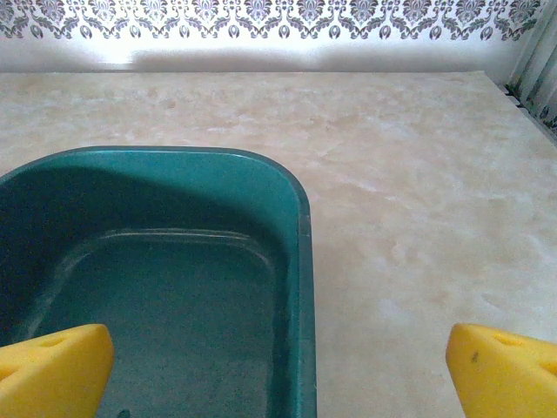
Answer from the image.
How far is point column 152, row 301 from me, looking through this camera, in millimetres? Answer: 194 millimetres.
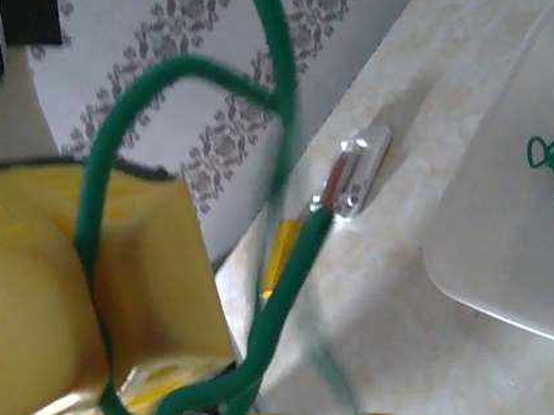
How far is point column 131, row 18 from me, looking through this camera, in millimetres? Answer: 629 millimetres.
